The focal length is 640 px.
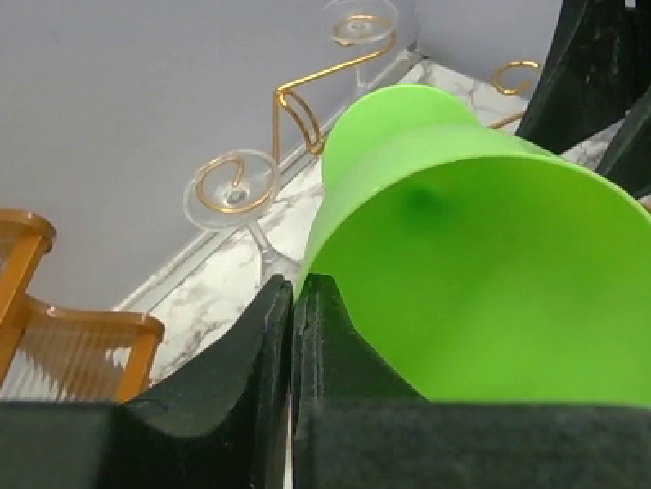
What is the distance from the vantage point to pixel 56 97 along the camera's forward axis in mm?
572

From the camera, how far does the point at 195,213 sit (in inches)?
16.93

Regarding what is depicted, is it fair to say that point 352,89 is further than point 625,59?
Yes

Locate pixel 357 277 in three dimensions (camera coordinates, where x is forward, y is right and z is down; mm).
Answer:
(189, 9, 9)

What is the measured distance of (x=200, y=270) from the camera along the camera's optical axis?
782 millimetres

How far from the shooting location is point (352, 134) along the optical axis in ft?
0.91

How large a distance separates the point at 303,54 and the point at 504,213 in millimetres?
684

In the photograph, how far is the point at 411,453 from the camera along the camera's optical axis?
0.03 meters

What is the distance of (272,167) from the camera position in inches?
17.73

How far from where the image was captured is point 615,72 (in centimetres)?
29.5

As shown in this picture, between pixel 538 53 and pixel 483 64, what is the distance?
0.322 ft

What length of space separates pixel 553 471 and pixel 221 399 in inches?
2.08

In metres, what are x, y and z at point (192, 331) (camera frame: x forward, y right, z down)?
(0.731, -0.150, 0.097)

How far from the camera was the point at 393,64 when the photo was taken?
98.5cm

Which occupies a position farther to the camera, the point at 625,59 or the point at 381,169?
the point at 625,59

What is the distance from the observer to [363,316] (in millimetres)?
188

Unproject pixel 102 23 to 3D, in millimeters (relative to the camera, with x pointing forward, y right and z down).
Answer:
(571, -203, -200)

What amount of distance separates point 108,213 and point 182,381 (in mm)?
642

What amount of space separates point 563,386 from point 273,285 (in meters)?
0.08

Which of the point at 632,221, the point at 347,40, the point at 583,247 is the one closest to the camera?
the point at 632,221

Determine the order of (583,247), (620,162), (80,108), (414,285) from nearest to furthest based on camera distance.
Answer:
(583,247) < (414,285) < (620,162) < (80,108)

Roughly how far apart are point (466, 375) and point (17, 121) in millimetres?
505

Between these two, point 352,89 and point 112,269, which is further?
point 352,89
